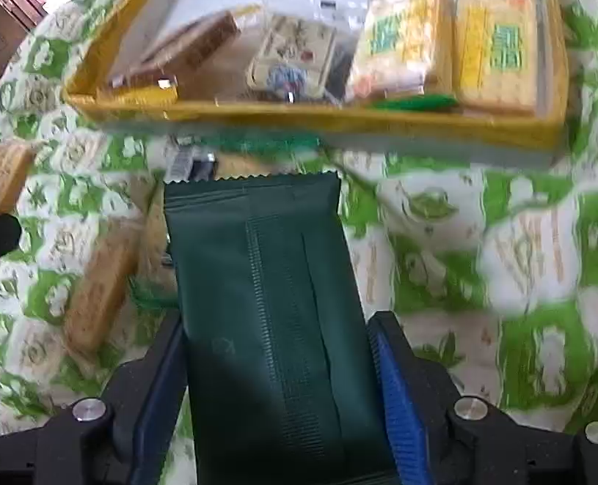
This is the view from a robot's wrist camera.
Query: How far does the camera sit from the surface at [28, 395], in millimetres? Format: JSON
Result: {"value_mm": 223}
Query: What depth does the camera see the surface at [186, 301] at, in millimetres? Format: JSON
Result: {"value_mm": 110}
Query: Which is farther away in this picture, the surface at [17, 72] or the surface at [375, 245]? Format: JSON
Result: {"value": "surface at [17, 72]"}
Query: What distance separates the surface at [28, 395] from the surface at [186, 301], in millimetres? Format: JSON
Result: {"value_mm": 190}
